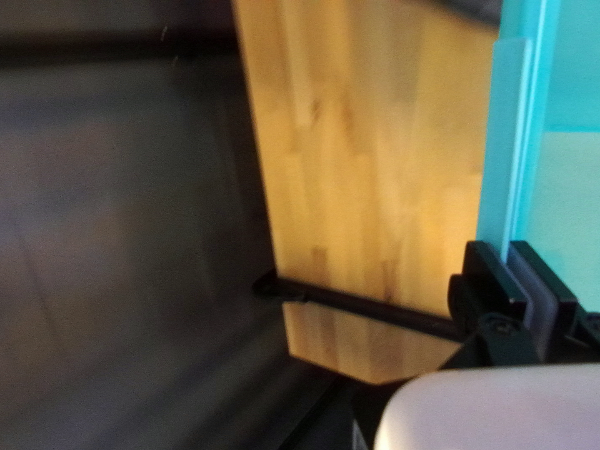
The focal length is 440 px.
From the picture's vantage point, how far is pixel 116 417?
671mm

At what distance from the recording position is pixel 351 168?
1.833 feet

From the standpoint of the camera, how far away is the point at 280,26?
0.55 meters

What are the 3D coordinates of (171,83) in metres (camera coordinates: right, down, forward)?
(-0.191, -0.212, 0.671)

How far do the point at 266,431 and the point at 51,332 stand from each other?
1.727 feet

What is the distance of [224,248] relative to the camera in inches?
31.27

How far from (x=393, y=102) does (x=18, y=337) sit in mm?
536

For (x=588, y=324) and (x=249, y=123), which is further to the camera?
(x=249, y=123)

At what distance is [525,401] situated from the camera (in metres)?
0.07

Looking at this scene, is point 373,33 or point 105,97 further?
point 105,97

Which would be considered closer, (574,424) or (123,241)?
(574,424)

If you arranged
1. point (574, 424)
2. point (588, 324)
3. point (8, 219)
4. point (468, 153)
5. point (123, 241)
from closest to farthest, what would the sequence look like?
1. point (574, 424)
2. point (588, 324)
3. point (468, 153)
4. point (8, 219)
5. point (123, 241)

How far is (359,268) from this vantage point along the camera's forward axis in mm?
606

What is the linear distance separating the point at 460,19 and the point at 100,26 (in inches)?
17.56

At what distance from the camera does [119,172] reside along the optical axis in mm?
631

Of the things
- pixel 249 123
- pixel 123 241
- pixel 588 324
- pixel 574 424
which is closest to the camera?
pixel 574 424

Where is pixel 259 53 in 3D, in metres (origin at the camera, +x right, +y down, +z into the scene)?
(-0.052, -0.224, 0.582)

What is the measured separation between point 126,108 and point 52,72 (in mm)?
98

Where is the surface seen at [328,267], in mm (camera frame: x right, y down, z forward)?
(43, 63, 641)

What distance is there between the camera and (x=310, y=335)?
0.71m

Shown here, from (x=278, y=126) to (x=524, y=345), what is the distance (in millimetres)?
538

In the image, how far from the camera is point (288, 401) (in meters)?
0.98

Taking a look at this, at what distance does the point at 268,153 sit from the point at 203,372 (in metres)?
0.42
